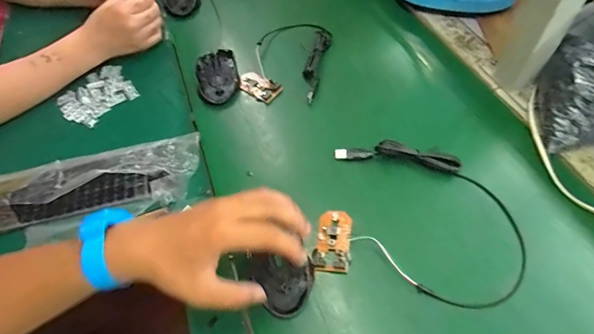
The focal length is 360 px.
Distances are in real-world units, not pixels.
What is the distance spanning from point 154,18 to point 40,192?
1.020 ft

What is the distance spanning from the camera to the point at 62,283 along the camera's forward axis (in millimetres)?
321

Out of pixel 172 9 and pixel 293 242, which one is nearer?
pixel 293 242

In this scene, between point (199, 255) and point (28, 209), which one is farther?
point (28, 209)

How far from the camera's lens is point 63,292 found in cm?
32.2

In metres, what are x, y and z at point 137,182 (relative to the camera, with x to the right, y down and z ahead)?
(-0.199, 0.019, 0.450)

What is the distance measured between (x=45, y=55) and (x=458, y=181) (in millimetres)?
605

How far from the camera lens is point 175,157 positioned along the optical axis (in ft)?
1.524

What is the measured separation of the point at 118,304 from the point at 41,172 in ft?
2.109

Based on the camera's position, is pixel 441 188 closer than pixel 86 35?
Yes

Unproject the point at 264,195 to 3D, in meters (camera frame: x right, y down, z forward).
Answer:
(-0.029, 0.025, 0.321)

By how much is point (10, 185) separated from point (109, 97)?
0.581ft

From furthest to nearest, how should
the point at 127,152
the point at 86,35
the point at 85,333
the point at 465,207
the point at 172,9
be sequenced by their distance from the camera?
the point at 85,333, the point at 172,9, the point at 86,35, the point at 127,152, the point at 465,207

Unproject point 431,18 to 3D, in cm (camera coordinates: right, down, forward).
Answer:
(22.6, -24.9, 60.6)

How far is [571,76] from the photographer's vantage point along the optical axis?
0.426m

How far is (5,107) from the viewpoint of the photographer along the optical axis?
1.800 ft

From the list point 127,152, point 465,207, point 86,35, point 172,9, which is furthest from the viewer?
point 172,9

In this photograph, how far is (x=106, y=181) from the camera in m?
0.451

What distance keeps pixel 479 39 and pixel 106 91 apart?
1.907 ft

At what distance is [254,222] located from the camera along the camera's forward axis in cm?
29.3

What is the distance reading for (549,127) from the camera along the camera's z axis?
0.437 m

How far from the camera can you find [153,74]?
572 mm

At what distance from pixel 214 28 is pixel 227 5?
4.22 inches
